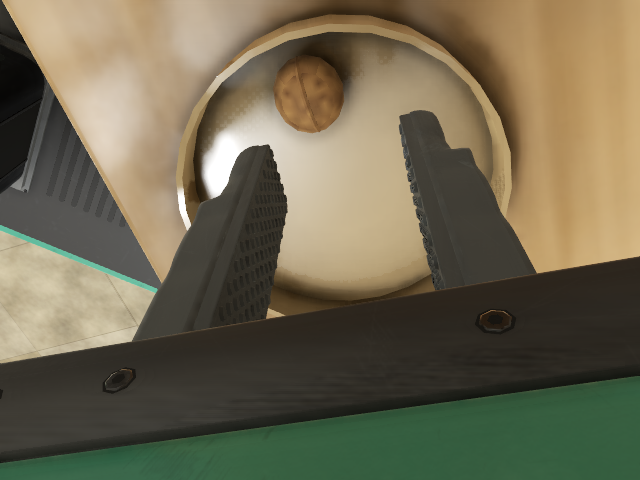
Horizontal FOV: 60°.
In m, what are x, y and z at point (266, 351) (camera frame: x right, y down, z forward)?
(-0.007, 0.015, 0.073)

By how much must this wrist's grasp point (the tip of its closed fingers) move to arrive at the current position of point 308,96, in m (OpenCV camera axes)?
(-0.012, -0.033, 0.042)

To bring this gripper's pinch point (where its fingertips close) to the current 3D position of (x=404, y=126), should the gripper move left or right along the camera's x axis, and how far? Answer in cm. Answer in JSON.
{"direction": "right", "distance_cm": 1.8}

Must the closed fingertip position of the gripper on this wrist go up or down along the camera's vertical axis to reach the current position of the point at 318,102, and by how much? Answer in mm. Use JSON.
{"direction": "up", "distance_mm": 31}

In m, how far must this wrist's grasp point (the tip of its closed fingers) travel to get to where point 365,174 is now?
0.093

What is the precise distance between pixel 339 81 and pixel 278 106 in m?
0.028

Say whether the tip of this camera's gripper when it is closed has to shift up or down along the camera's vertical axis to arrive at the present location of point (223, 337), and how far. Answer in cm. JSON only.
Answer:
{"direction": "down", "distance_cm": 4.0}

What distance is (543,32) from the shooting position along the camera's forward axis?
0.242 metres

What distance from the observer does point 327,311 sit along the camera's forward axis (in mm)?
77

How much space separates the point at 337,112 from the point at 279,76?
0.094ft

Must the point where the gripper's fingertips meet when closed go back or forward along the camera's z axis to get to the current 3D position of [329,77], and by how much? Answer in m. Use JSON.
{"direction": "forward", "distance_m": 0.045}

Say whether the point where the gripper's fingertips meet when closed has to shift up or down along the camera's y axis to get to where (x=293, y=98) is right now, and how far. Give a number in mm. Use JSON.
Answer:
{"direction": "up", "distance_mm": 33}

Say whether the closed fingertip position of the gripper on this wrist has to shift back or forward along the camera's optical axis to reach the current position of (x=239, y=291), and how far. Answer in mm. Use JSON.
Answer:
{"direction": "back", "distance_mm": 62}

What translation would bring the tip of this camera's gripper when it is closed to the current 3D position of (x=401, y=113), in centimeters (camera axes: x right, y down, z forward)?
(3.1, -3.4, 7.6)

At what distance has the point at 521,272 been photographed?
91mm

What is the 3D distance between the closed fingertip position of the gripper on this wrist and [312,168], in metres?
0.092

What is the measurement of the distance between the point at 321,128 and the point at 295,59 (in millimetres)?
31

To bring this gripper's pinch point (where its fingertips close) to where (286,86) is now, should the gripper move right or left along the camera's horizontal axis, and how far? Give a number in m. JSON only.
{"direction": "left", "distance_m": 0.021}

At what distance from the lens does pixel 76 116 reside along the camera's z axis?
26.8cm

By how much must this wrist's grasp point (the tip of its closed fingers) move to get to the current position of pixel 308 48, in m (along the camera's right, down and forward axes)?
(-0.012, -0.060, 0.062)
